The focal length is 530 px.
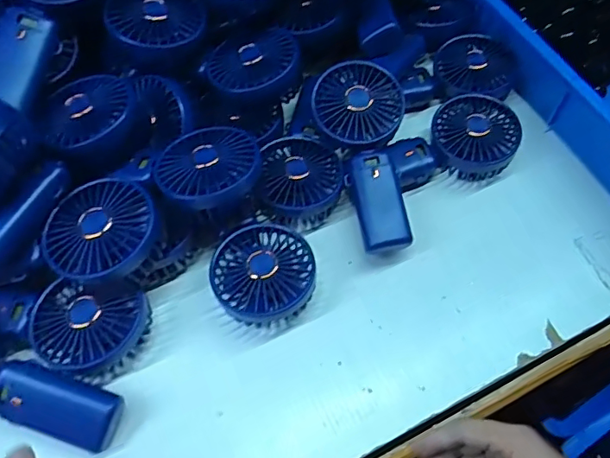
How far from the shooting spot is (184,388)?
437 millimetres

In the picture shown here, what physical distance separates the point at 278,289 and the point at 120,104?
20.2 centimetres

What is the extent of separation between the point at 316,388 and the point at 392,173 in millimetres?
200

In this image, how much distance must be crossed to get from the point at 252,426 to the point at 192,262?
15.6 cm

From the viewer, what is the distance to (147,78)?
1.603 feet

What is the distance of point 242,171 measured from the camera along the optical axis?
1.411 feet

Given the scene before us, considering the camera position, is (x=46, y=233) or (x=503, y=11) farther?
(x=503, y=11)

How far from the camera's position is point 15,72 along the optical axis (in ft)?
1.443

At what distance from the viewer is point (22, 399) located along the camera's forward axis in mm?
401

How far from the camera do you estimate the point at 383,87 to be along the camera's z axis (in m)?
0.517

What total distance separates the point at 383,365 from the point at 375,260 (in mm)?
99

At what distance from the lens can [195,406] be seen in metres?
0.431

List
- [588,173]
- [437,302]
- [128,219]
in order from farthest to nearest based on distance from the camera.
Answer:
[588,173], [437,302], [128,219]

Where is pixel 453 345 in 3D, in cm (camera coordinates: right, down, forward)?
(13.0, 10.1, 45.4)

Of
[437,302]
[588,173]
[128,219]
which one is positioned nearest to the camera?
[128,219]

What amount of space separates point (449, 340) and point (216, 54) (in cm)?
34.2

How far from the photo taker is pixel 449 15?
58.8cm

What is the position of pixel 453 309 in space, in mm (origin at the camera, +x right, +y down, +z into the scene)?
(133, 72, 466)

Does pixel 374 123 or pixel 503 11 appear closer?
pixel 374 123

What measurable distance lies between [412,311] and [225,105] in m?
0.268

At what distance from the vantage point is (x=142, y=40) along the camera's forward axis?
0.475 metres

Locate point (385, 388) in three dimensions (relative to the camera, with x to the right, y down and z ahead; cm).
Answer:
(6.7, 13.2, 43.6)

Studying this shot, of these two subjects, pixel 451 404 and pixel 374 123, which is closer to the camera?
pixel 451 404
